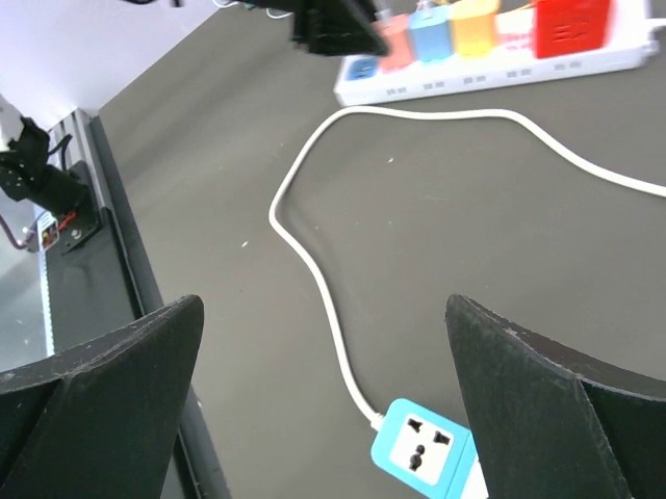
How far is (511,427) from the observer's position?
9.8 cm

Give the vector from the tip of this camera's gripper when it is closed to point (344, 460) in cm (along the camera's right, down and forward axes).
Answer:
(1.3, 14.0, 16.3)

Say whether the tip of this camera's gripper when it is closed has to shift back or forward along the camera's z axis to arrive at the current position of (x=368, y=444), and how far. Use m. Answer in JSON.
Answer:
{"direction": "forward", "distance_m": 0.161}

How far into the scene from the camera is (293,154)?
0.499 m

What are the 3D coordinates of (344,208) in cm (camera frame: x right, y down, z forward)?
(1.3, -4.7, 42.8)

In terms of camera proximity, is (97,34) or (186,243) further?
(97,34)

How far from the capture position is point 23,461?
0.206 feet

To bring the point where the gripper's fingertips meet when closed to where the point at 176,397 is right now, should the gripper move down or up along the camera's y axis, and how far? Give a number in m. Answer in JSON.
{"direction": "down", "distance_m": 0.024}

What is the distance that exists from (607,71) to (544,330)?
25.9 cm

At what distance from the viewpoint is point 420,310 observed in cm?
34.4

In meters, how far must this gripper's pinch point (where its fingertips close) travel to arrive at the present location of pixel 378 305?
0.219

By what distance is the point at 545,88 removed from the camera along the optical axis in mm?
397

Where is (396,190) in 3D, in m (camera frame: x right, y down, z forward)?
(0.065, -0.063, 0.412)

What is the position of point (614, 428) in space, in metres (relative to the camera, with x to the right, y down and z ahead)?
(0.044, 0.028, 0.063)

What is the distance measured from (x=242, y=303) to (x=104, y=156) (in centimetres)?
46.0

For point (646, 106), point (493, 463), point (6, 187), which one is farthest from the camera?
point (6, 187)

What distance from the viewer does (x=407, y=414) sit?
11.19 inches

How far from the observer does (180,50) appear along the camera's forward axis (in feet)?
2.520

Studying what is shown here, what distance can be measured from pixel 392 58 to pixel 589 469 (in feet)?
1.483

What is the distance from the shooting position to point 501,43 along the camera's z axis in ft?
1.350

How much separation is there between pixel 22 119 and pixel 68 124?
12.25 inches

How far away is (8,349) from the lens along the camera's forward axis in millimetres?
545

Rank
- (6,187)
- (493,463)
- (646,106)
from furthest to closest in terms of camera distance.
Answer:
(6,187), (646,106), (493,463)

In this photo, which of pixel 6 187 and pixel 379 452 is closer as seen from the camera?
pixel 379 452

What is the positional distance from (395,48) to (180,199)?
13.02 inches

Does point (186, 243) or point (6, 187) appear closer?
point (186, 243)
